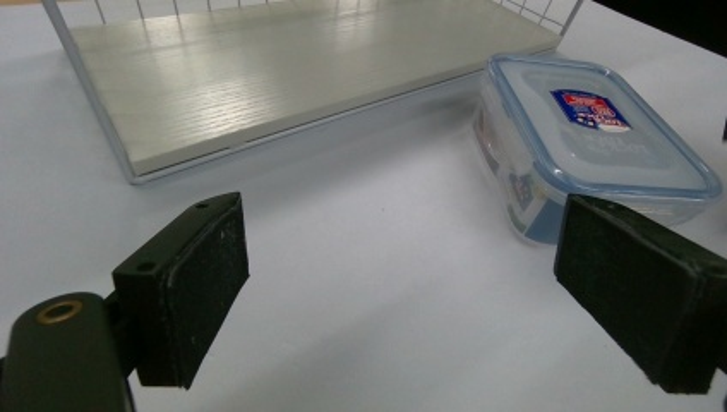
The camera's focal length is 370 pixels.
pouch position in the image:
Not in frame
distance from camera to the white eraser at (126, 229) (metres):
No white eraser in view
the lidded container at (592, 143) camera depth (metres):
0.181
